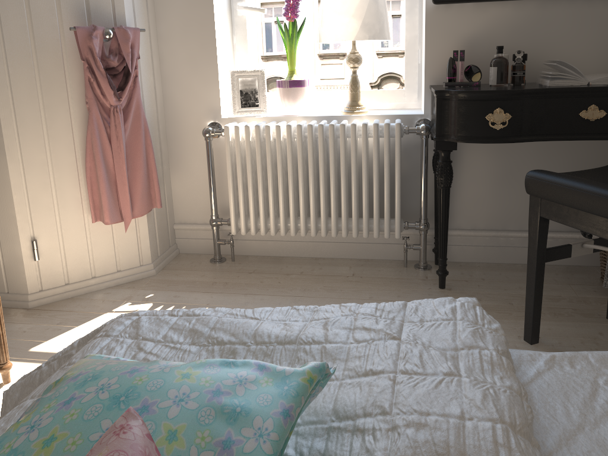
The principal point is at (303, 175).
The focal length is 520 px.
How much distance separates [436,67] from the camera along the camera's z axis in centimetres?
230

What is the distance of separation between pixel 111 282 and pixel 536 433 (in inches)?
79.5

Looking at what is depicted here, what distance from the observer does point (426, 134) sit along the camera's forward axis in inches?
88.7

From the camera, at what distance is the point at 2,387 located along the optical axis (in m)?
1.62

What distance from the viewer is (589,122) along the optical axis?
1889 mm

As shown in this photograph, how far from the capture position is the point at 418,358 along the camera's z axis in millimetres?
712

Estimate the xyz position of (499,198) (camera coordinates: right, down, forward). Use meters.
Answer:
(0.88, 0.10, 2.37)

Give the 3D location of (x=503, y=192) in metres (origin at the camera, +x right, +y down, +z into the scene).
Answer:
(0.90, 0.08, 2.36)

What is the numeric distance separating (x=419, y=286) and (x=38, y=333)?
1500mm

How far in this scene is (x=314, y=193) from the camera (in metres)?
2.36

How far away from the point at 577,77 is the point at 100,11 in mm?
1885

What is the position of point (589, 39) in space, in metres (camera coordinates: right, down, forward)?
(1.18, -0.56, 2.17)

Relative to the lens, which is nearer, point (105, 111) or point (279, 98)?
point (105, 111)

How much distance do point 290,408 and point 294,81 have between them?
2.04m

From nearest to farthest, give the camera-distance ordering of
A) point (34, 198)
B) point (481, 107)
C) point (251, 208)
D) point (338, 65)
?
point (481, 107) < point (34, 198) < point (251, 208) < point (338, 65)

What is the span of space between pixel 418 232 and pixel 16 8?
1.91 meters

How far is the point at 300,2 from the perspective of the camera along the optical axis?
2582 mm

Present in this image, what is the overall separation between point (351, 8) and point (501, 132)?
829 millimetres

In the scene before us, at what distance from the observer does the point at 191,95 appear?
252 cm

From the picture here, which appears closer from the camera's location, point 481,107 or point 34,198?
point 481,107

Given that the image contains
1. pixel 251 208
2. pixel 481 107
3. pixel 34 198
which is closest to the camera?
pixel 481 107

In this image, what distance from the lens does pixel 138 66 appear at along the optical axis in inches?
88.5

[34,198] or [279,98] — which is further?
[279,98]
